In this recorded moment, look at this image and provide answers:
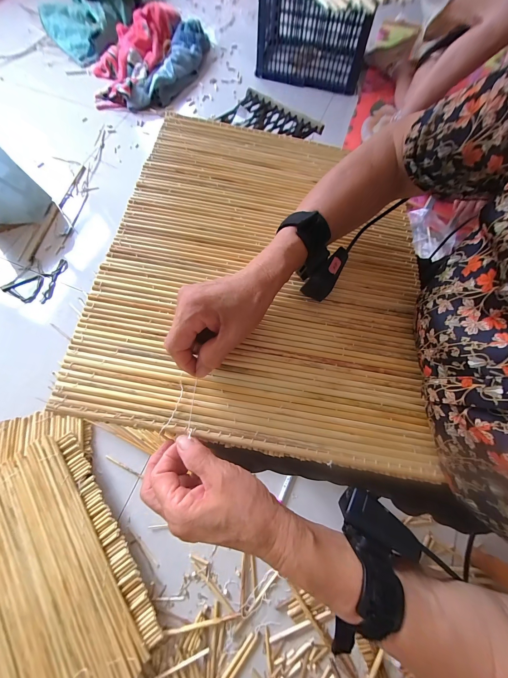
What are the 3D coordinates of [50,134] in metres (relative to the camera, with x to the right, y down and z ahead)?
(-0.898, -0.904, 1.152)

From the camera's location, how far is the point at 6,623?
0.540 meters

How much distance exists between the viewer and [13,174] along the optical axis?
845 millimetres

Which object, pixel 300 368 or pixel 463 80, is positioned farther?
pixel 463 80

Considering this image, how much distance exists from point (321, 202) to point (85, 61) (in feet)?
5.411

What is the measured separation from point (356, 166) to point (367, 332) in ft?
0.613

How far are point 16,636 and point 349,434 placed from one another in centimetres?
81.4

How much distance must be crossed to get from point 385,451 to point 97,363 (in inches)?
12.71

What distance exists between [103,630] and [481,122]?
0.984 meters

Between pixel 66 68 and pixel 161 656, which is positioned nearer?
pixel 161 656

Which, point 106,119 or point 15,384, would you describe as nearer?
point 15,384

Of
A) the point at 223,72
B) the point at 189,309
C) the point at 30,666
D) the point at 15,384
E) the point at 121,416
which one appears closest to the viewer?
the point at 189,309

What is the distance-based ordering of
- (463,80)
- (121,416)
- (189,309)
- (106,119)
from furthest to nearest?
(106,119)
(463,80)
(121,416)
(189,309)

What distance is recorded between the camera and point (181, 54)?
1.167m

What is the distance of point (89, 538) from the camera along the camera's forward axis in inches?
23.52

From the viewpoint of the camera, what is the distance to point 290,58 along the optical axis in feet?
3.972

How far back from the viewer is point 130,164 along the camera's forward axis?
105.2 cm

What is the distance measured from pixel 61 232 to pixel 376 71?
1.663 m

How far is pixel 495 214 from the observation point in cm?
20.0

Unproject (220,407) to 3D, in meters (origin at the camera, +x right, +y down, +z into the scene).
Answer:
(-0.035, 0.073, 0.279)

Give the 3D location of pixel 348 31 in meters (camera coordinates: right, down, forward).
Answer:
(0.489, -1.592, 1.353)

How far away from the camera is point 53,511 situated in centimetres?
61.3

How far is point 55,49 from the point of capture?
1223 mm
